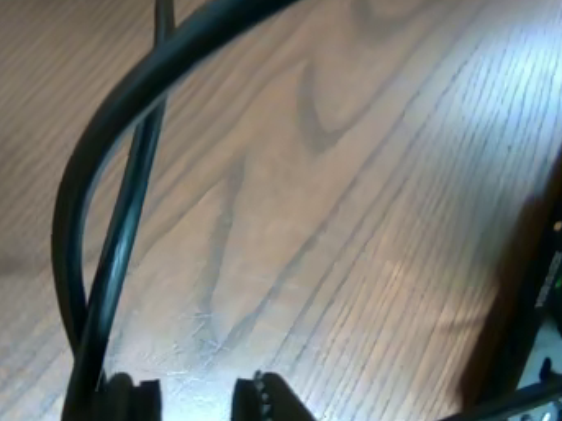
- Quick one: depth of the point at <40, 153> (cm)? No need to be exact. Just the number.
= 25
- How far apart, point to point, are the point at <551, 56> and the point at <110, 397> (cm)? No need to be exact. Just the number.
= 47
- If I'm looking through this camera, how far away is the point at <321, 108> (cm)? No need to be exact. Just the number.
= 33
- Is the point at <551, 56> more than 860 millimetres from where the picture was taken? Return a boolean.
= false
